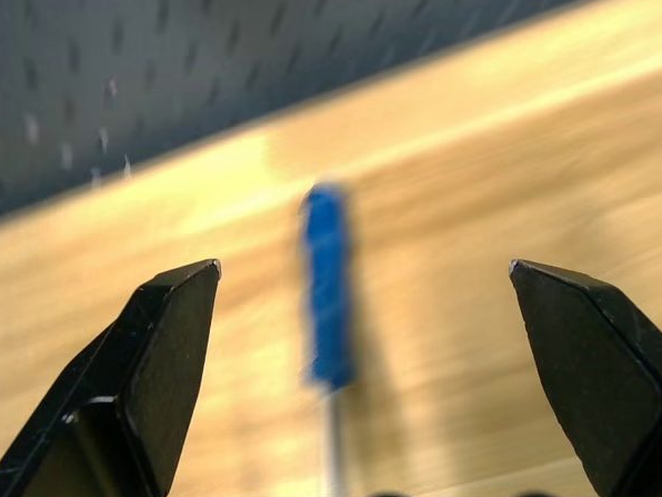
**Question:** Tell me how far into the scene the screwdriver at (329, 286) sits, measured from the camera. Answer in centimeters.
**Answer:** Looks like 18.5 cm.

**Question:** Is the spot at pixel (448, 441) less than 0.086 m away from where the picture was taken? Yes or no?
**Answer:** No

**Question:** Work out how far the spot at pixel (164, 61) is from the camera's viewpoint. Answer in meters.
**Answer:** Around 0.237 m.

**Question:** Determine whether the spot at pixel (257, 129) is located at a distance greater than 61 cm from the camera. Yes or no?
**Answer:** No

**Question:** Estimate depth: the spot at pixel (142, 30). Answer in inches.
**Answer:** The depth is 8.7 in.

